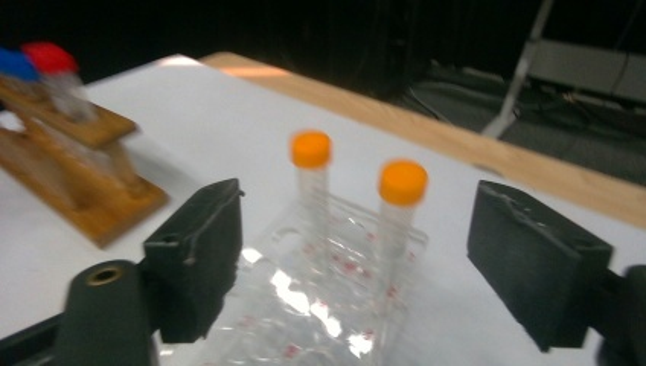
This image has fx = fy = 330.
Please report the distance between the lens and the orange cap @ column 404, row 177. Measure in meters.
I'd say 0.141 meters.

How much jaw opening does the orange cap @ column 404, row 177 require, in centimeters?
1.9 centimeters or so.

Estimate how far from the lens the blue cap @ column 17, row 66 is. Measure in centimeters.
I'd estimate 26.7 centimeters.

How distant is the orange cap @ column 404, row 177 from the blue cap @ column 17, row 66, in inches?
My estimate is 12.7 inches.

